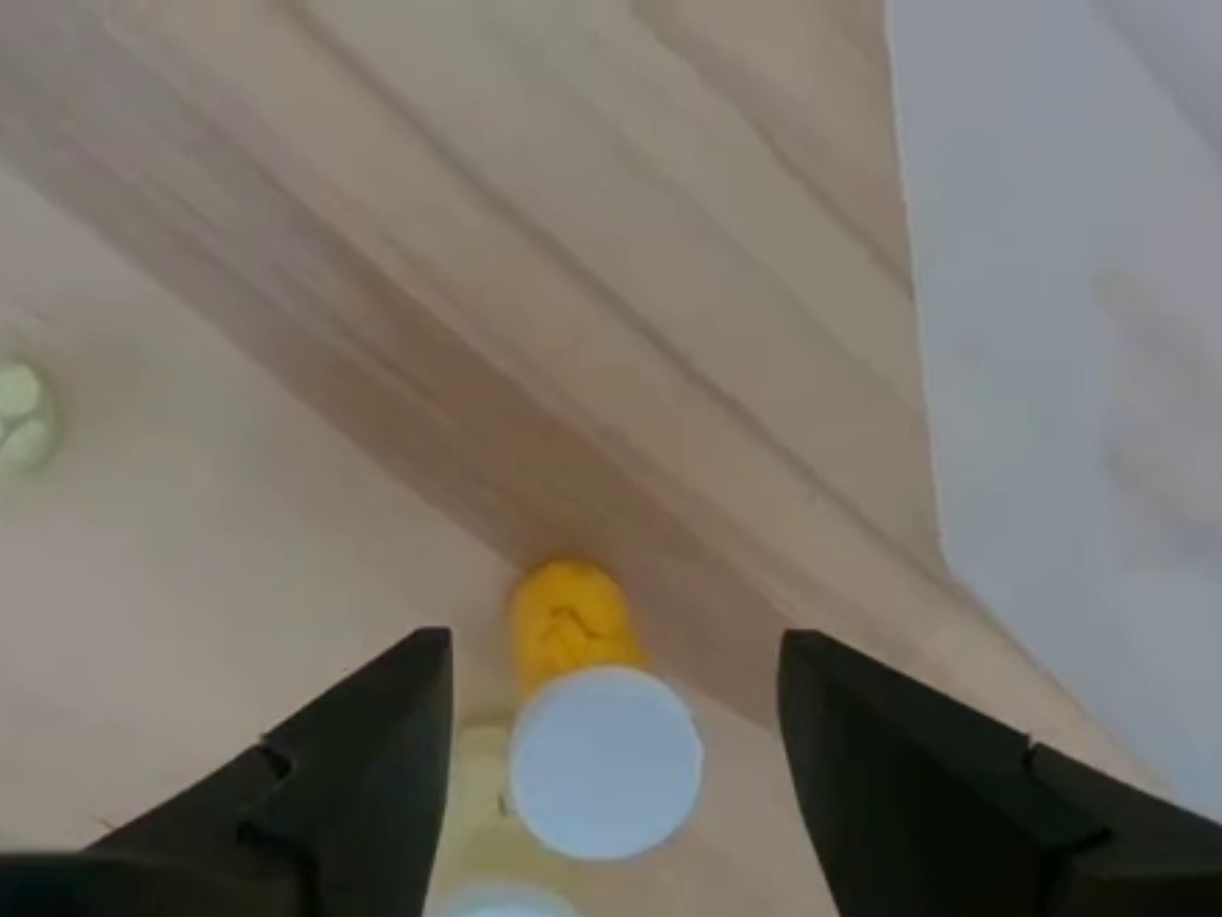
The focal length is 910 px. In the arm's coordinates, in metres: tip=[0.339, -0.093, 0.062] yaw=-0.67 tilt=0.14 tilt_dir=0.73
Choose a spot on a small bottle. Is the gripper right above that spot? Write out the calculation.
Small bottle: at (605, 761)
Where the gripper would land: (586, 519)
Error right in the picture ≈ -0.001 m
Error up in the picture ≈ -0.019 m
Picture right, in the arm's axes = (cos(yaw), sin(yaw)) = (cos(-0.67), sin(-0.67)) = (0.784, -0.621)
Picture up, in the arm's axes = (-sin(yaw), cos(yaw)) = (0.621, 0.784)
Move = error right × picture right + error up × picture up = -0.001 × (0.784, -0.621) + (-0.019) × (0.621, 0.784) = (-0.013, -0.014) m
Target = tip + move = (0.339, -0.093) + (-0.013, -0.014) = (0.326, -0.107) m
Distance to move = √((-0.013)² + (-0.014)²) = 0.019 m
Lined up (within 0.02 m)? 0.019 < 0.02, so yes
